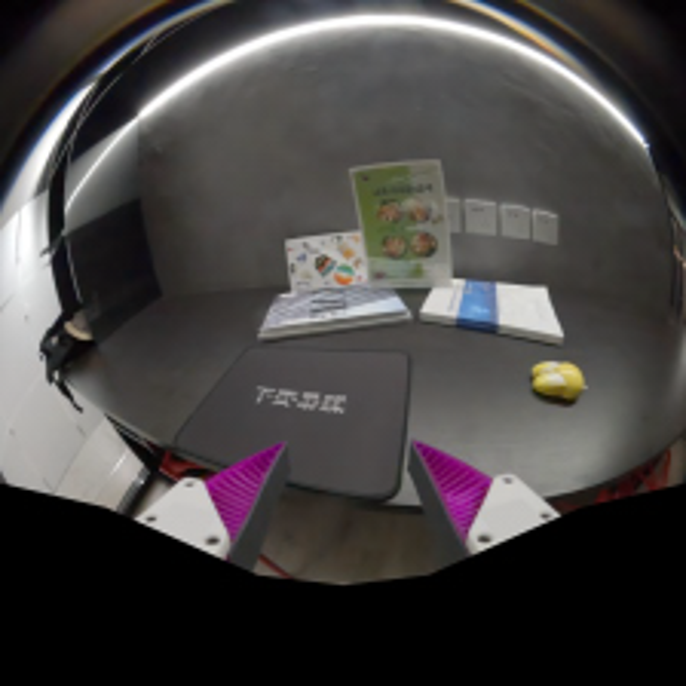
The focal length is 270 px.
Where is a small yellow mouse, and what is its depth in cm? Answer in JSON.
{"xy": [555, 381], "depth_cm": 27.7}
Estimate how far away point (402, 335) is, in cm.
48.0
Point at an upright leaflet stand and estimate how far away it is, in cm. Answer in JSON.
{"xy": [396, 222], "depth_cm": 57.5}
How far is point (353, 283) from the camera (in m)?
0.711
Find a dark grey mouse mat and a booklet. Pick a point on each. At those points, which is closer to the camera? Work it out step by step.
Dark grey mouse mat: at (301, 421), depth ~ 32.0 cm
Booklet: at (332, 307), depth ~ 58.9 cm
Comparison: 32.0 < 58.9
Closer: dark grey mouse mat
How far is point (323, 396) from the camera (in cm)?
35.6
